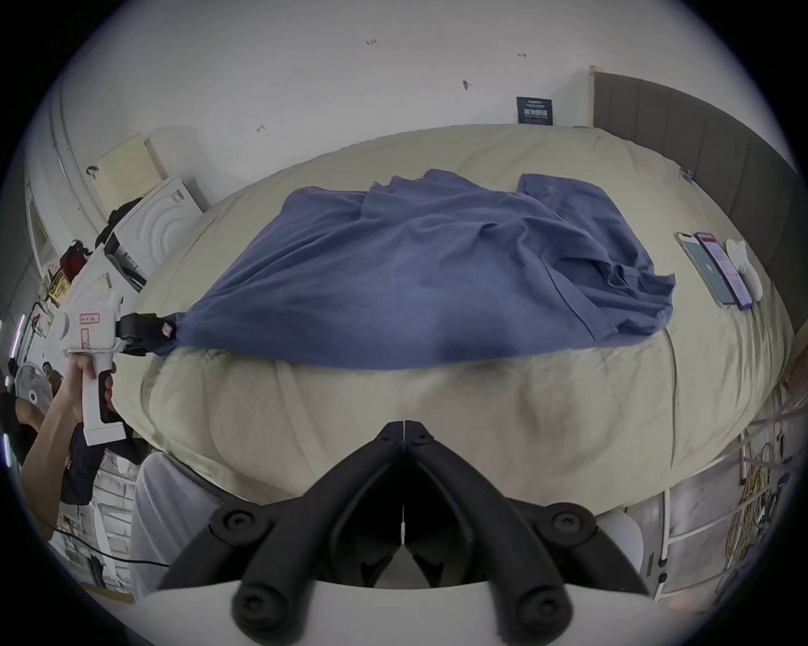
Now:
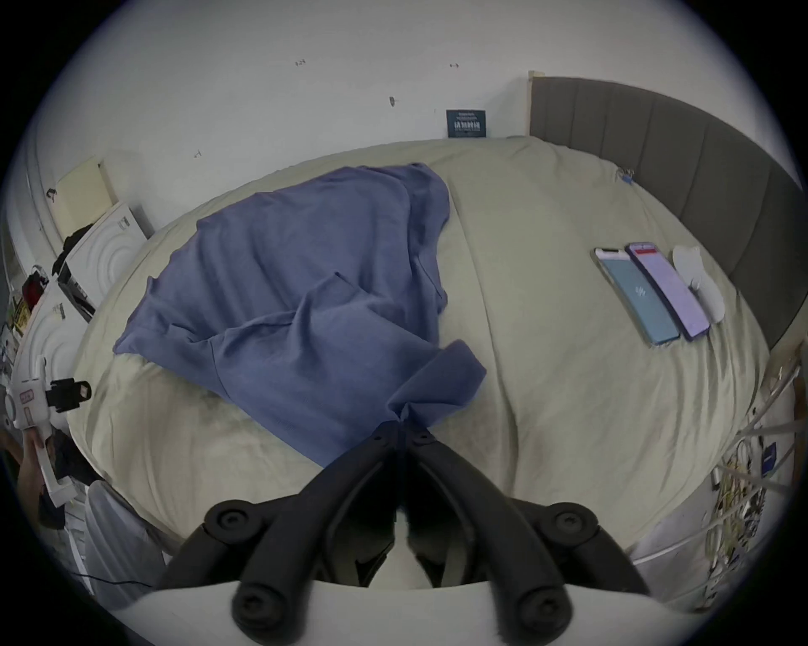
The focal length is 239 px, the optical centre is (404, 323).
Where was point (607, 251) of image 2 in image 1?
[685, 236]
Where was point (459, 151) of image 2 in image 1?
[546, 137]
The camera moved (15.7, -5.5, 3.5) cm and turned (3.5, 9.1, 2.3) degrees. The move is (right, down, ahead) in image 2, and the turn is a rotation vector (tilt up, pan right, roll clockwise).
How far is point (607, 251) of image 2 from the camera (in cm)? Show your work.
Match in image 1: (685, 236)
Lens distortion: too large to triangulate
Depth ≈ 22.8 cm
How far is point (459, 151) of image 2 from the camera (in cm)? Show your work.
Match in image 1: (546, 137)
Lens distortion: too large to triangulate
Depth ≈ 52.3 cm
